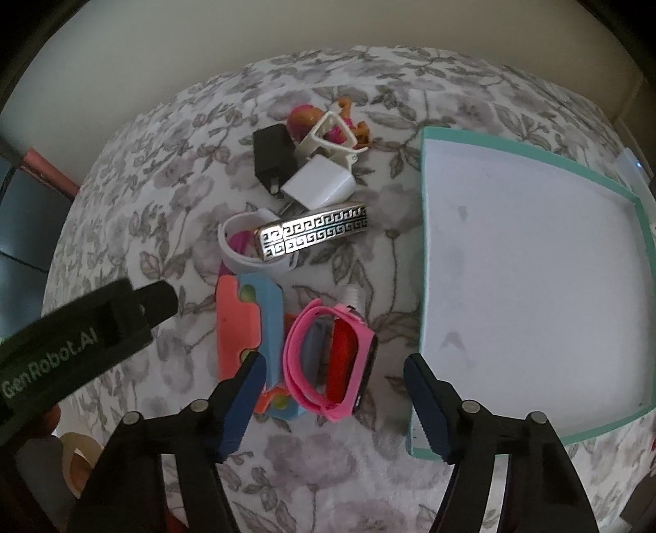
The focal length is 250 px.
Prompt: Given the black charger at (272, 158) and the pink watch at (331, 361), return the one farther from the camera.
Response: the black charger

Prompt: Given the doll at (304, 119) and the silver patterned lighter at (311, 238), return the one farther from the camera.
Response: the doll

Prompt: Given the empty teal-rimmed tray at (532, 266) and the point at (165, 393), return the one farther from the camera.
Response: the point at (165, 393)

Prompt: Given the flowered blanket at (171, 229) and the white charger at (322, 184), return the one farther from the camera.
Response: the flowered blanket

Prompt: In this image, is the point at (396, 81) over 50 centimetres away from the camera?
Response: no

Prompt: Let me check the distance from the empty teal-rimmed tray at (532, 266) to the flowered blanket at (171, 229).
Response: 337 millimetres

